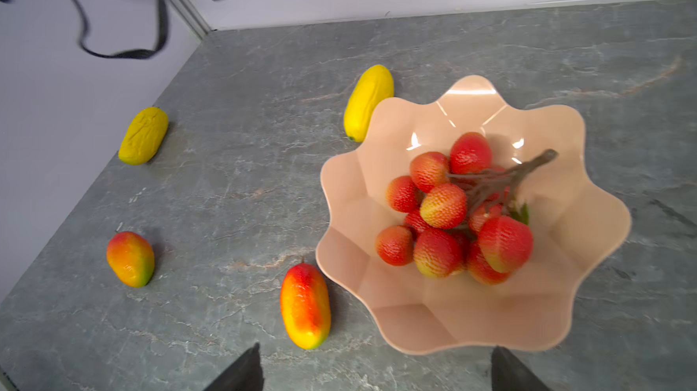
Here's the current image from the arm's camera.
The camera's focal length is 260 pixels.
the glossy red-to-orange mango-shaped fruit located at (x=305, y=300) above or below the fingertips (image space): Above.
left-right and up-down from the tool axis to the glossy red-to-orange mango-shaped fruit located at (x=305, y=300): Left by 64 millimeters / down by 96 millimeters.
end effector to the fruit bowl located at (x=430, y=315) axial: 100 millimeters.
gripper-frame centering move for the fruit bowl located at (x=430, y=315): Right by 49 millimeters / down by 85 millimeters.
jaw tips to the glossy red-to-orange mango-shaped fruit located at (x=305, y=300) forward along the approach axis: 129 millimeters.
